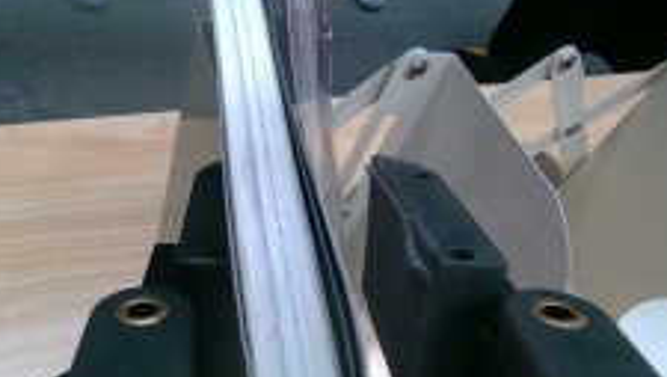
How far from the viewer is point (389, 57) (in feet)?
5.33

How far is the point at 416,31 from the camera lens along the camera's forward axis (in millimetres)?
1738

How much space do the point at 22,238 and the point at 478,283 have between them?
0.28 meters

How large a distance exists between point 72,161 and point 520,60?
130.3 cm

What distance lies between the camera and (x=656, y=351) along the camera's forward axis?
0.40 meters

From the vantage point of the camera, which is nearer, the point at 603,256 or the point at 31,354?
the point at 31,354

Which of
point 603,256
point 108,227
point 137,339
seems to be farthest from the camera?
point 603,256

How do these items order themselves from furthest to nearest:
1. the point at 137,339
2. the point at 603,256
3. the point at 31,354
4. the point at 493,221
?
1. the point at 603,256
2. the point at 31,354
3. the point at 493,221
4. the point at 137,339

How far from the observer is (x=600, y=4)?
1.38m

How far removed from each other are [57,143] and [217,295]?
31.1 cm

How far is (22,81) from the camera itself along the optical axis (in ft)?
3.93

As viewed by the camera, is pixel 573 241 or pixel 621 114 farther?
pixel 621 114

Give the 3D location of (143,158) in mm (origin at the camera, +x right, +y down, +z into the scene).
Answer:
(-111, -17, 364)

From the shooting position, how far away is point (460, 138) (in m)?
0.25

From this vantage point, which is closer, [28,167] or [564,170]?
[28,167]

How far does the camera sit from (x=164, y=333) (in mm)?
67

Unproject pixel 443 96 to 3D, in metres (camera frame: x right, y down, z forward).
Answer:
(0.041, -0.035, 0.254)

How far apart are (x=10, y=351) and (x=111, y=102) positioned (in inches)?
41.15

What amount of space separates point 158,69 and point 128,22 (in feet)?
0.56

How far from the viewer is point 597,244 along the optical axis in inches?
14.41

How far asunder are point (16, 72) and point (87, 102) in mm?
157

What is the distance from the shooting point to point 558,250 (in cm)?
21.2

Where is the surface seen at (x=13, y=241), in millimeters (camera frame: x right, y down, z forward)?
(-160, 27, 303)
